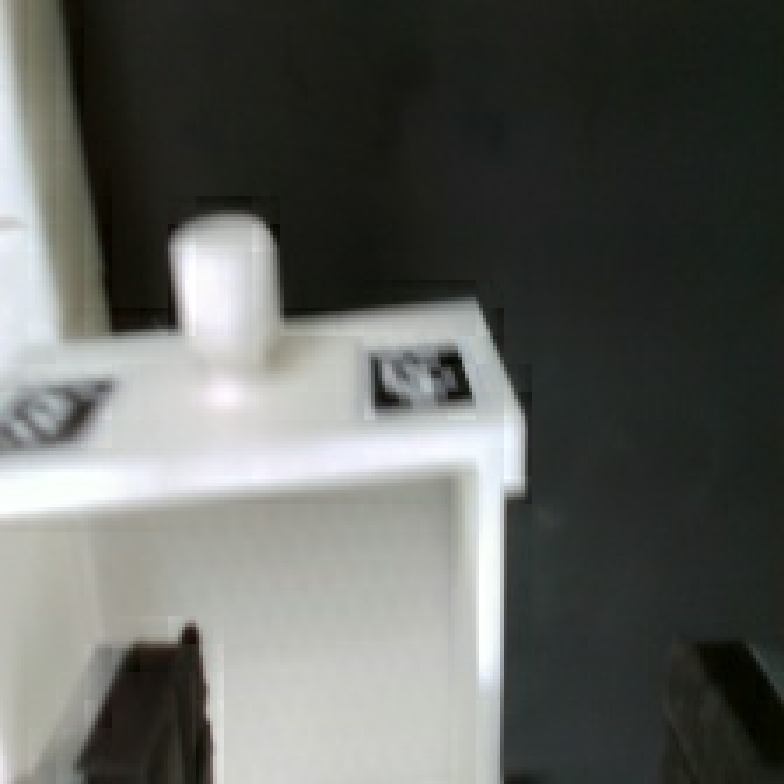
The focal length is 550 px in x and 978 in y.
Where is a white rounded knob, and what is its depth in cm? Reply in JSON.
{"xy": [225, 264], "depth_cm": 10.1}
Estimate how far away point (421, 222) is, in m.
0.184
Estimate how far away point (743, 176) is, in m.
0.188
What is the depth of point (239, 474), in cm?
9.6
